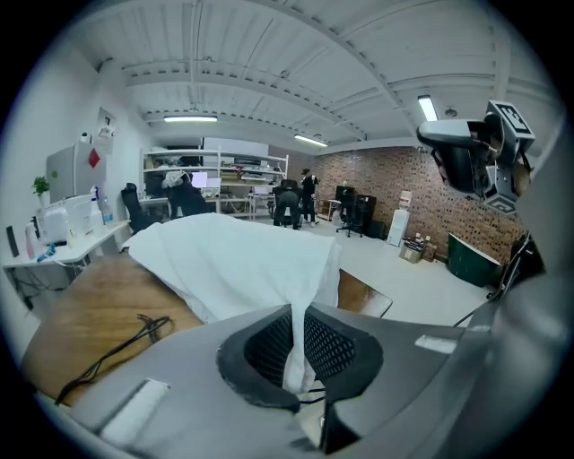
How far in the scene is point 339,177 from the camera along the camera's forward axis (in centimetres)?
426.6

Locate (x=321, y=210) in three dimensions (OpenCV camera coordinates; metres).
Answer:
(1.208, -0.797, 4.945)

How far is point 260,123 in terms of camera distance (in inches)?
124.71

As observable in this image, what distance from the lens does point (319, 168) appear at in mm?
4977

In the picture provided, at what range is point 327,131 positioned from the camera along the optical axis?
135.44 inches

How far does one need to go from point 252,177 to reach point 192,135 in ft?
7.135

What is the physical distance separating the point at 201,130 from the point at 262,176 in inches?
89.01

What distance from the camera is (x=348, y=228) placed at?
3204 mm

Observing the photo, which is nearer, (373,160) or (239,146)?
(373,160)

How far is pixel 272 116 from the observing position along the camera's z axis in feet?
9.545

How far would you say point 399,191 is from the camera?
2.741 meters

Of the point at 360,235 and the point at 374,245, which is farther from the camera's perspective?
the point at 360,235

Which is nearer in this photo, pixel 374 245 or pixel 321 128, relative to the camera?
pixel 374 245

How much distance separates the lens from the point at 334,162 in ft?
14.266

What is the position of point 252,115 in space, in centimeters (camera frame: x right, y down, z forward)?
(-94.5, -301.0, 280.2)

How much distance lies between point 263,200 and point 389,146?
3864mm

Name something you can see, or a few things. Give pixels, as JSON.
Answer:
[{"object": "cloth", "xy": [234, 261]}]

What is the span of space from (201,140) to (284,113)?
286.3 cm
